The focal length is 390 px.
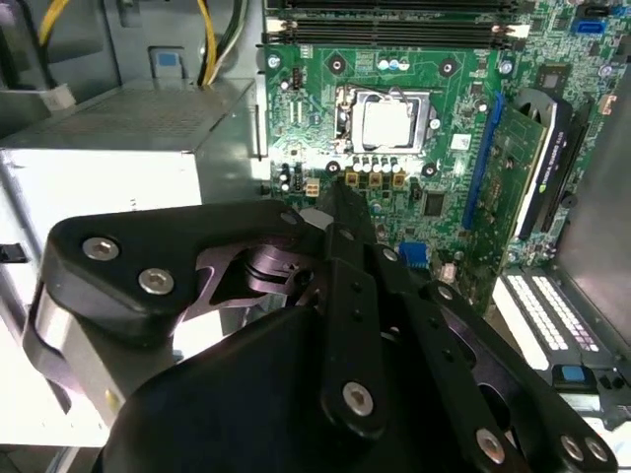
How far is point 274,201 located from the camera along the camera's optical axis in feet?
0.399

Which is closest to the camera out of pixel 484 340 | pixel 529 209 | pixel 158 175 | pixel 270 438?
pixel 270 438

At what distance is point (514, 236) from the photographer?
0.818 feet

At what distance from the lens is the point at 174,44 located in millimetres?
271

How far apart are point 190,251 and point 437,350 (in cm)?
5.9

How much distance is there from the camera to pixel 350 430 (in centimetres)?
5.9

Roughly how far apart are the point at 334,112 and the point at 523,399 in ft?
0.753

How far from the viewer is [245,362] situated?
2.80 inches

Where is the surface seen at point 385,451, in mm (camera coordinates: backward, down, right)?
(-66, 37, 12)

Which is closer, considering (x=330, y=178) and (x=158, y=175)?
(x=158, y=175)

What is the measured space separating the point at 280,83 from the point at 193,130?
115 millimetres

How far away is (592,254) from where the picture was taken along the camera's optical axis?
0.300m

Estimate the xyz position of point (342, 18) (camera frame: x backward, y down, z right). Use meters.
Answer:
(-0.246, -0.136, 0.018)

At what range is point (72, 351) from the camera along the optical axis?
7.4 centimetres

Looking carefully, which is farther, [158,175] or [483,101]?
[483,101]

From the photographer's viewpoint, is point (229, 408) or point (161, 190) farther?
point (161, 190)

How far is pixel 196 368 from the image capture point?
0.215ft

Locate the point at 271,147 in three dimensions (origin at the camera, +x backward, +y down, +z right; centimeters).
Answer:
(-29.8, -6.5, -3.3)

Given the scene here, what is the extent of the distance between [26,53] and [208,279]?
0.116 m

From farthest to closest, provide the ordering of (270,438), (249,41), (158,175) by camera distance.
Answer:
(249,41), (158,175), (270,438)

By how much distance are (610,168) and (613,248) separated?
0.059m

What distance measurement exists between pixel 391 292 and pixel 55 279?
0.079 m

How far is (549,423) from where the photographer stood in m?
0.086
